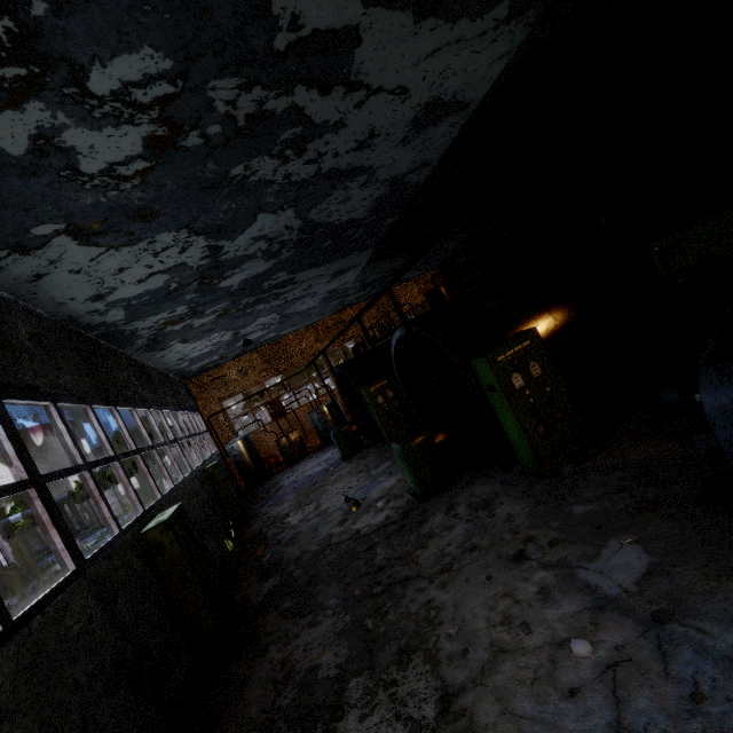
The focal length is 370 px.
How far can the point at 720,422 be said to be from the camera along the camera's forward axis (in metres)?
3.64

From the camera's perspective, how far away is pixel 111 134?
4133 millimetres

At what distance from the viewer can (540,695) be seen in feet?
10.6

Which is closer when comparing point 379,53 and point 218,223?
point 379,53

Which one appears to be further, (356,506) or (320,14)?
(356,506)

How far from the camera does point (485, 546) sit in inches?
219

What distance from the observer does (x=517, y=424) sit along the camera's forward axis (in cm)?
654

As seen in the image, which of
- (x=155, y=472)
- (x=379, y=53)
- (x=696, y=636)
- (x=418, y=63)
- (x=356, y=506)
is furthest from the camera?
(x=155, y=472)

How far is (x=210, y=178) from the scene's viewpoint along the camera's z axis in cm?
561

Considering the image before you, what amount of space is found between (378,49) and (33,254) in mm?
5641

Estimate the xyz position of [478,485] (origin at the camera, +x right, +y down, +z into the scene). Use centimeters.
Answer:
(231, 245, 757)

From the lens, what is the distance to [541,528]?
534cm

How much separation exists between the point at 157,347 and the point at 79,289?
5.85 metres

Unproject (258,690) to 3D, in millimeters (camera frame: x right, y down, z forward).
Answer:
(-1477, 4414, 5000)

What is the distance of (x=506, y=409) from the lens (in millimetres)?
6609

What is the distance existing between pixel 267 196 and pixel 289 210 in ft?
3.05

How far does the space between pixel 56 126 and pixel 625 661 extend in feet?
24.3

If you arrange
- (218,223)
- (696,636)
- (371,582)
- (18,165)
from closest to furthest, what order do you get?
(696,636) < (18,165) < (371,582) < (218,223)

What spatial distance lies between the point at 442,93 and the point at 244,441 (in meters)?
17.8

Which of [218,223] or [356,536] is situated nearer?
[218,223]

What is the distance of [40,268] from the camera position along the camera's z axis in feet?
18.7

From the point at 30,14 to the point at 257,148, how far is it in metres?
2.87

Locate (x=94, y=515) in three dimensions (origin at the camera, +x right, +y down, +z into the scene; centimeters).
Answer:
(-3379, 1857, 4553)
